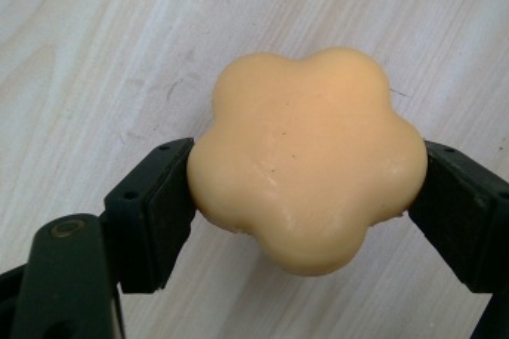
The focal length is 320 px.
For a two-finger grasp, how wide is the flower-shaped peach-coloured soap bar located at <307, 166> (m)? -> I'd put it at 0.060 m.
